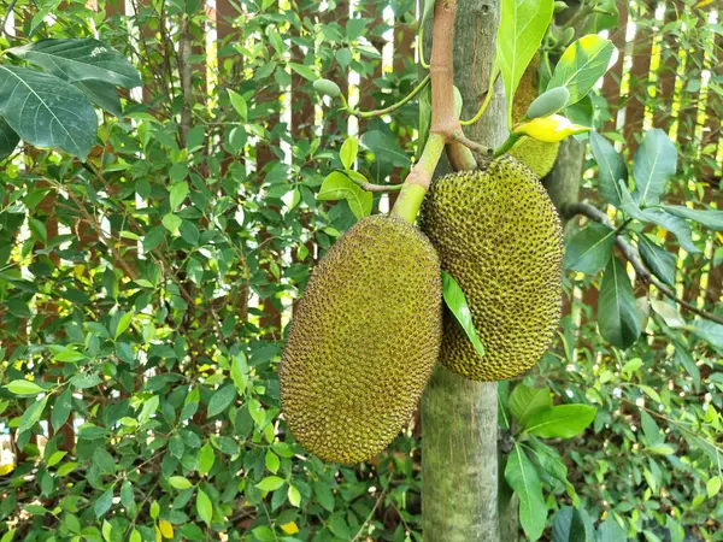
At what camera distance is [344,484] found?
1196mm

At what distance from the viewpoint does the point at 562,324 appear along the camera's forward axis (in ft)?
4.38

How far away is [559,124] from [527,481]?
0.49m

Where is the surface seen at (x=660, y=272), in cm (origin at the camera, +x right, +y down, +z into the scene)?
(36, 0, 76)

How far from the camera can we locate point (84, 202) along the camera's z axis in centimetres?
101

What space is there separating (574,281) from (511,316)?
1.05m

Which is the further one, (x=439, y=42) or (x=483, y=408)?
(x=483, y=408)

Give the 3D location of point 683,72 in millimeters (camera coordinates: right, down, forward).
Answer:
(786, -483, 1563)

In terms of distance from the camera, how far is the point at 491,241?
1.71 feet

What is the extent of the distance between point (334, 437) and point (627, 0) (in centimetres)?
99

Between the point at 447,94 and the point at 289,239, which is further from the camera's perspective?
the point at 289,239

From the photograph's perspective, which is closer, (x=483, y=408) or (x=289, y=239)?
(x=483, y=408)

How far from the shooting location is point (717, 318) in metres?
0.88

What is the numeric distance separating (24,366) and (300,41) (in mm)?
695

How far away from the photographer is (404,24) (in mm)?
1130

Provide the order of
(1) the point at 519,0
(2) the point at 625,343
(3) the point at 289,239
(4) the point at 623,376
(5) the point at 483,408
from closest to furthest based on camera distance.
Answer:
1. (1) the point at 519,0
2. (5) the point at 483,408
3. (2) the point at 625,343
4. (3) the point at 289,239
5. (4) the point at 623,376

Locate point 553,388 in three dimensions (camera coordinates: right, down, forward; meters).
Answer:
(0.39, 0.24, 1.29)

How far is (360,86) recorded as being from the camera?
1462 mm

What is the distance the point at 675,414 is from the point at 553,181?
1.85ft

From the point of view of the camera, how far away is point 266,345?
915mm

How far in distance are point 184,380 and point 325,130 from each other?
0.59 m

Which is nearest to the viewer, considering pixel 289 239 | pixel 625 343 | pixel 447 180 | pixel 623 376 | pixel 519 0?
pixel 519 0

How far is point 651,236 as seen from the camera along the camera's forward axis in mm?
1077
